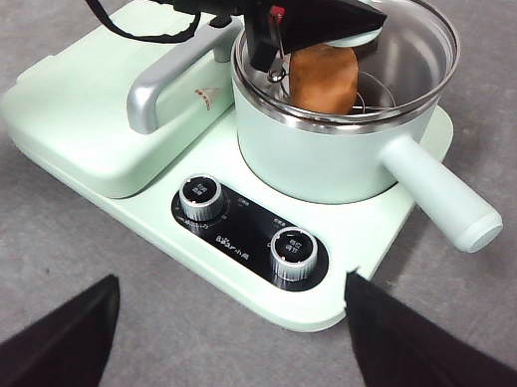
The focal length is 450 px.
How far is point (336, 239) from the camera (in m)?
0.338
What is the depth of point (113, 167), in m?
0.353
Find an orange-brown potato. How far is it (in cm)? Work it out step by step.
Pixel: (324, 78)
Endpoints: (289, 75), (358, 80)
Apparent span = sqrt((358 - 289)**2 + (80 - 75)**2) = 69 px
Physical span ~ 5.2 cm
Depth = focal length * physical span / apparent span = 450 * 5.2 / 69 = 33.9 cm
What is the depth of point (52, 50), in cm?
59.9
